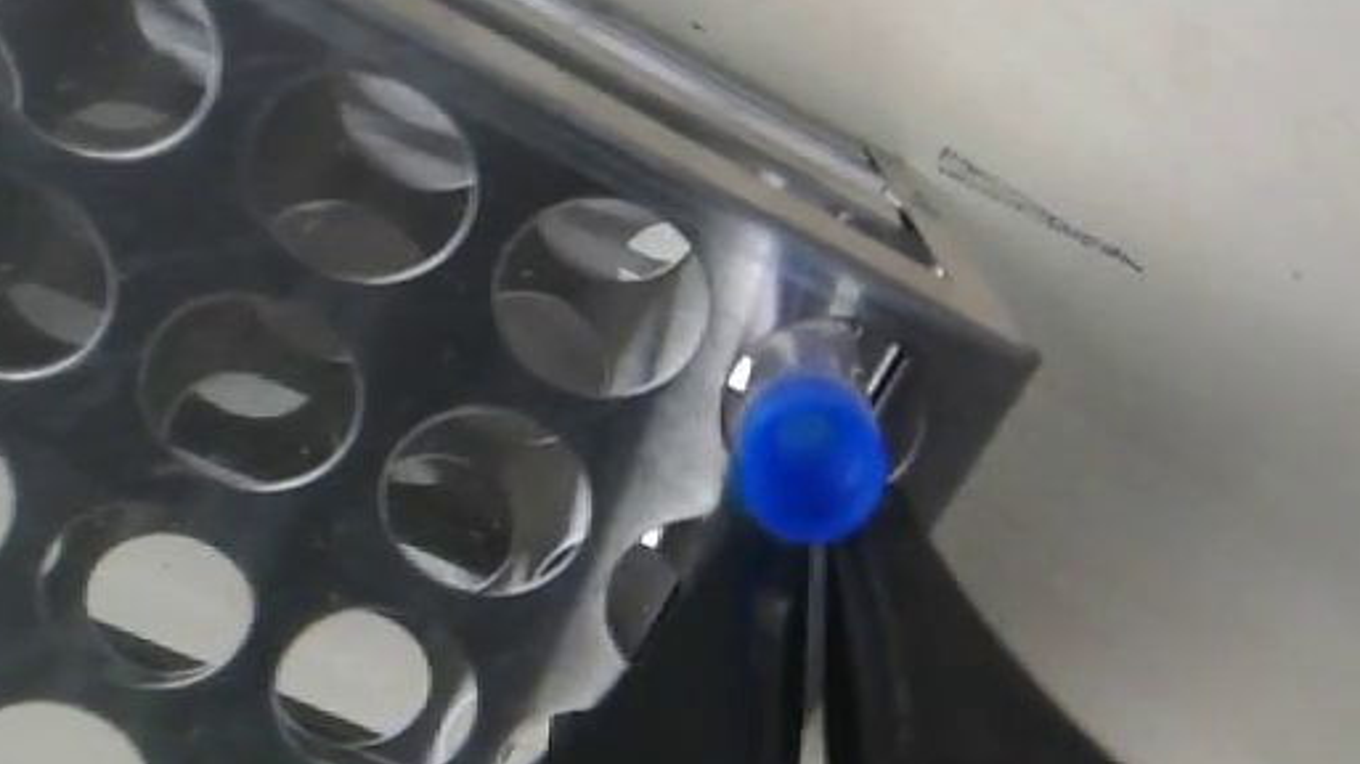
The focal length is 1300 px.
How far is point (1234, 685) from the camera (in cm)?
25.5
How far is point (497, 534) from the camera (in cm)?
14.0
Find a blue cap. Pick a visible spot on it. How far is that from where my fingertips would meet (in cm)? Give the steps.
Where the fingertips would meet: pixel (820, 577), depth ~ 12.0 cm
Blue cap: pixel (809, 441), depth ~ 10.2 cm
Ahead = object depth - fingertip depth = 10.2 - 12.0 = -1.8 cm
Right of the fingertips ~ -0.1 cm
Down from the fingertips ~ -1.5 cm
Straight-line distance = sqrt(ahead**2 + right**2 + down**2) = sqrt((-1.8)**2 + (-0.1)**2 + (-1.5)**2) = 2.3 cm
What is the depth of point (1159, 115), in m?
0.22
